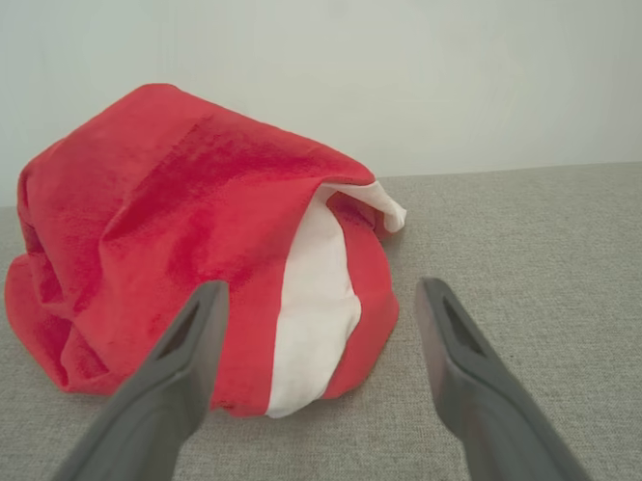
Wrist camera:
From the lens, point (197, 156) is about 235 millimetres away.
Checking point (616, 23) against point (159, 260), the one with less depth is point (159, 260).
The distance between the lens and point (539, 340) is 228 millimetres.
In camera coordinates, point (319, 263) has a depth of 239 millimetres.
In camera coordinates, point (311, 104) has a depth of 599 millimetres.
The picture puts point (198, 266) at a depth of 218 millimetres.
Straight-line distance, point (311, 104) to point (616, 23): 355 millimetres.
